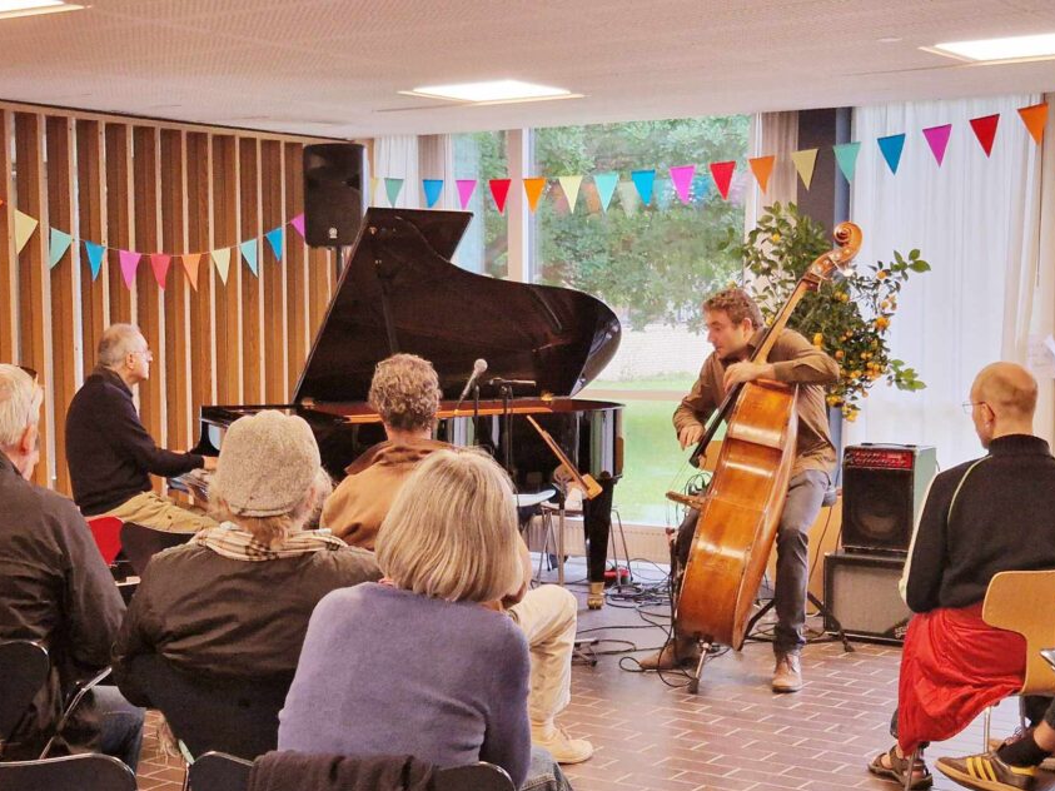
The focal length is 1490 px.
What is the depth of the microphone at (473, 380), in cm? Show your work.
Opposite edges: (479, 358), (459, 403)
True size across the view ≈ 21.0 cm
Size in pixels = √((479 − 459)² + (403 − 358)²) = 49 px
Distance from the camera = focal length × true size ÷ size in pixels = 1490 × 21.0 ÷ 49 = 638.6 cm
